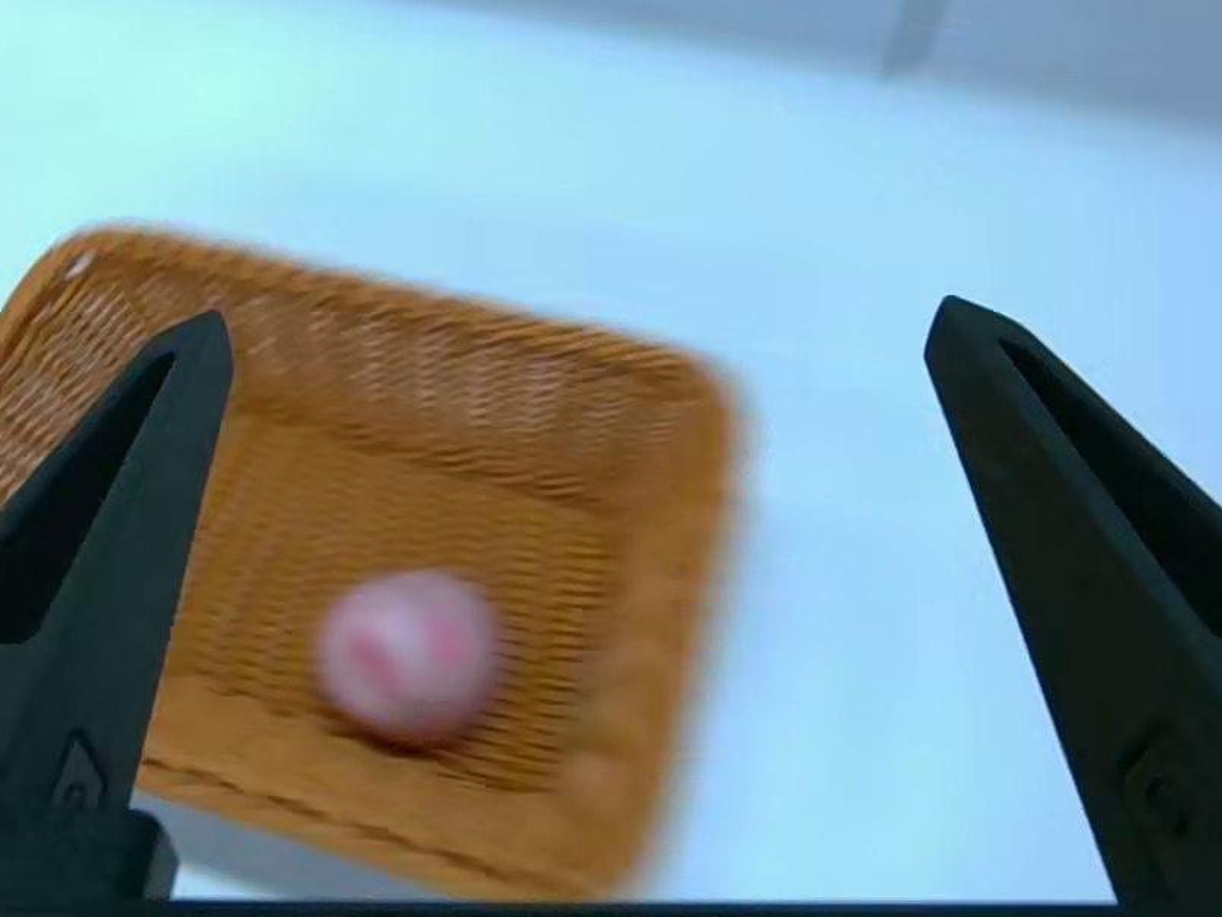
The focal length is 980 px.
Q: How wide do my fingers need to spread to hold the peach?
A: 6.5cm
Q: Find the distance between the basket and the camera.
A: 40.5cm
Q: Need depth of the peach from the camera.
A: 33.1cm
